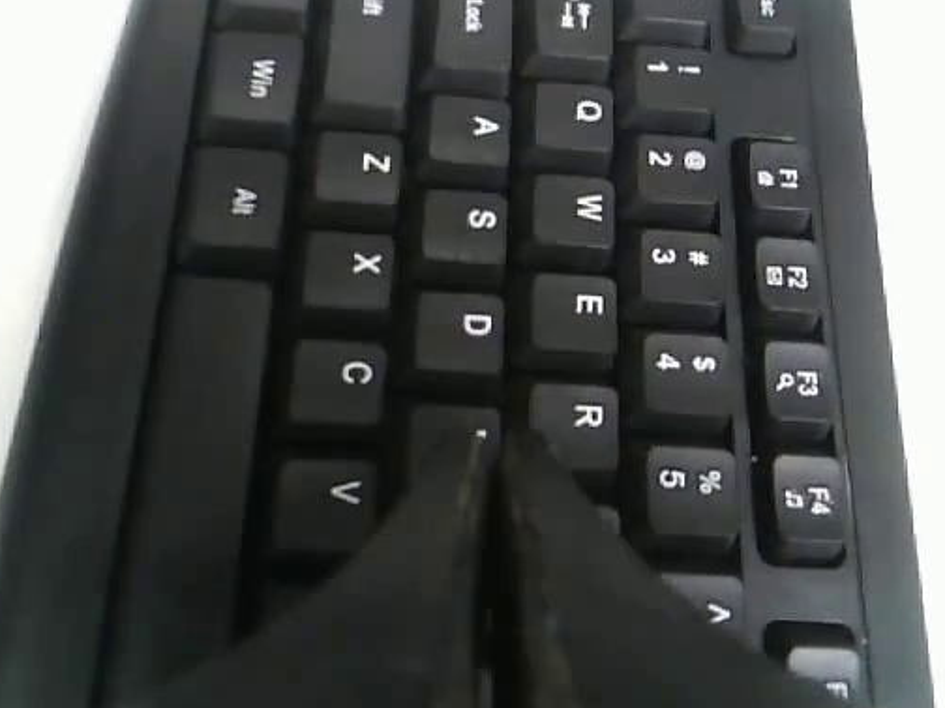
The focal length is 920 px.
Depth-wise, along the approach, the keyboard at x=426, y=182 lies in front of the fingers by 0.058 meters.
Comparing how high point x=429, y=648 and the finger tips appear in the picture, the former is lower.
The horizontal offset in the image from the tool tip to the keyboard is 0.010 meters left.
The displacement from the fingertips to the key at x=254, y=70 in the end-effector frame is 0.041 meters left, 0.052 meters up and 0.067 meters forward.
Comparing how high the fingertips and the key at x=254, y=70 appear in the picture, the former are lower.
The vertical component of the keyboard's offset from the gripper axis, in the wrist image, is 0.034 meters up.
